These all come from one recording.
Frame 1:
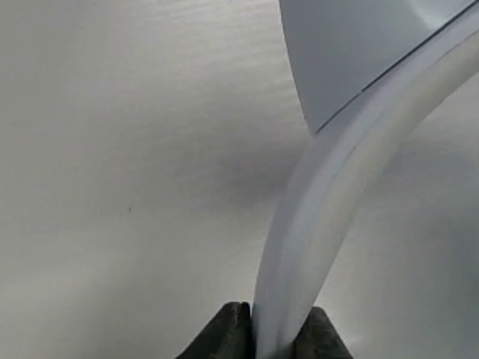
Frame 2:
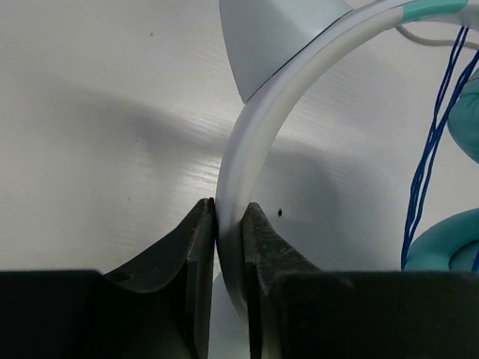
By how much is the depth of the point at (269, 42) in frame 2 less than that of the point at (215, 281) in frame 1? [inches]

4.6 in

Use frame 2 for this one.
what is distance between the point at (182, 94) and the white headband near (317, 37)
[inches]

4.9 in

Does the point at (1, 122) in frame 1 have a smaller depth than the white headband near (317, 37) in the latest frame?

no

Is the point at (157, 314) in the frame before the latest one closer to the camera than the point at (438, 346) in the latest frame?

no

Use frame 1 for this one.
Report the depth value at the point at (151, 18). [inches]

8.9 in

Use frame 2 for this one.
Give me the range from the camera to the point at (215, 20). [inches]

9.3 in

